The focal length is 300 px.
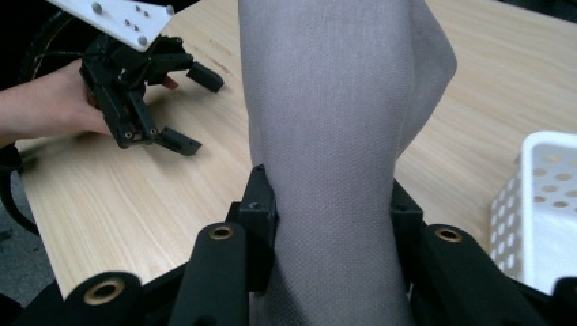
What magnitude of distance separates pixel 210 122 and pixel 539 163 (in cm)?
30.2

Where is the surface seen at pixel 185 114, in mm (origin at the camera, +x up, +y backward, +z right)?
(58, -356, -123)

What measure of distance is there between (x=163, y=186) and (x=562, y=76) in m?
0.432

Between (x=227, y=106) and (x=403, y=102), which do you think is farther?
(x=227, y=106)

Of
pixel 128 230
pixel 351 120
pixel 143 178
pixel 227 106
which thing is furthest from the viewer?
pixel 227 106

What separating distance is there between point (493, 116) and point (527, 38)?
141mm

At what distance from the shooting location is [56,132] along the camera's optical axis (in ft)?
0.990

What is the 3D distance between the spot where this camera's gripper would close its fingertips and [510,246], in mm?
151

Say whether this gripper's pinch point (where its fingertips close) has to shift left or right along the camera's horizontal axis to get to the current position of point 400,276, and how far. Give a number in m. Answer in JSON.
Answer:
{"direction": "right", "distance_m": 0.019}

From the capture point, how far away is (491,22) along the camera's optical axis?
0.376 meters

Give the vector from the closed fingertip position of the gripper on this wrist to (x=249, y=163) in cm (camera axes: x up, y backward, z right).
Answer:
(0.6, -19.1, -4.8)

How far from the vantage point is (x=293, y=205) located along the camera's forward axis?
0.253ft

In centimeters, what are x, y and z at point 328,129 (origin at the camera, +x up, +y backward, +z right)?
(0.8, -7.5, 1.0)

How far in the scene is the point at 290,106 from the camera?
0.078 metres

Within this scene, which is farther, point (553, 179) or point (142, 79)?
point (142, 79)

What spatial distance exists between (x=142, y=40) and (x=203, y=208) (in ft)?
0.501

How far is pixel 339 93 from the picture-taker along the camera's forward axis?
0.246 feet

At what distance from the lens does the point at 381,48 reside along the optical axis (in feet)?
0.252

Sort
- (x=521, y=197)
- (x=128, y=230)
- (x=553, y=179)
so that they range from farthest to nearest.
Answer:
(x=128, y=230)
(x=553, y=179)
(x=521, y=197)

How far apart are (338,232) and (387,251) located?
0.043 ft

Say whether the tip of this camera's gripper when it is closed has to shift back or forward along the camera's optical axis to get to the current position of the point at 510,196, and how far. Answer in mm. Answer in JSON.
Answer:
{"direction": "forward", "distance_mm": 86}

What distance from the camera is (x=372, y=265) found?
70 mm

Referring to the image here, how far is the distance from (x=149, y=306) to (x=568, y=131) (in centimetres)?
36.4

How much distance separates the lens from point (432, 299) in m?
0.061

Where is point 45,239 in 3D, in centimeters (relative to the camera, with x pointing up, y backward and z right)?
(-7.5, -28.6, -23.6)

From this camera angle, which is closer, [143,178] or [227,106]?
[143,178]

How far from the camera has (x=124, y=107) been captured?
0.910 feet
